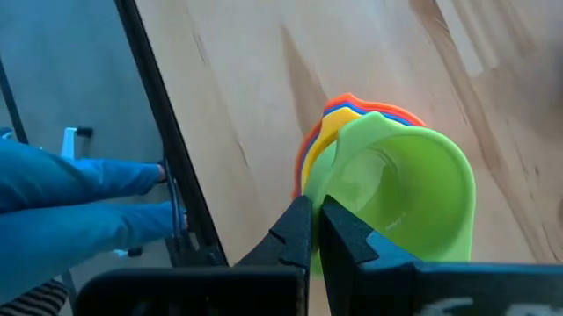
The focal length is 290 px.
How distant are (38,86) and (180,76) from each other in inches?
68.64

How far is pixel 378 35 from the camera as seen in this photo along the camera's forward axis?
0.208m

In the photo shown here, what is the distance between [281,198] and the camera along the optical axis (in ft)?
0.776

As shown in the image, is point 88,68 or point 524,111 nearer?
point 524,111

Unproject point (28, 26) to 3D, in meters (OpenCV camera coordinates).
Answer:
(-1.357, -0.693, 1.482)

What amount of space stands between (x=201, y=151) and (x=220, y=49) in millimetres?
91

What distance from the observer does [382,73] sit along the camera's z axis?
20.9 cm

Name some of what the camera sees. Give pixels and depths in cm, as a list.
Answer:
- black frame rail (169, 132): 26.7 cm

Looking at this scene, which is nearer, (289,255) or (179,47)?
(289,255)

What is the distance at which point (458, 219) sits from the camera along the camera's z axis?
0.393 ft

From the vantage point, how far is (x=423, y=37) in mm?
200

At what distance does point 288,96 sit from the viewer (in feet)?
0.758

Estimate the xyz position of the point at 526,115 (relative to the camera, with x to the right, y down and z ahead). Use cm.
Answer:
(15.6, -2.8, 18.4)

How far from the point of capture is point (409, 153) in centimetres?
12.5

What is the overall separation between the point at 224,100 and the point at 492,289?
23.7 cm

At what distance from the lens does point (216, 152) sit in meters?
0.253

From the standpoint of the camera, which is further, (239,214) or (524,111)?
(239,214)

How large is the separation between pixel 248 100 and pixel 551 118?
0.694 feet
